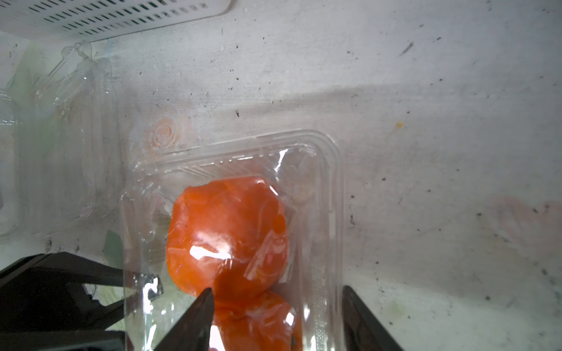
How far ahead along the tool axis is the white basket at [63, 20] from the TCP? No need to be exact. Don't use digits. Eight inches.
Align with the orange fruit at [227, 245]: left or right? Left.
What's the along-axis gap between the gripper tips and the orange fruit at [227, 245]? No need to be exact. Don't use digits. One inch.
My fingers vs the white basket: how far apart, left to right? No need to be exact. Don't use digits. Left nine inches.
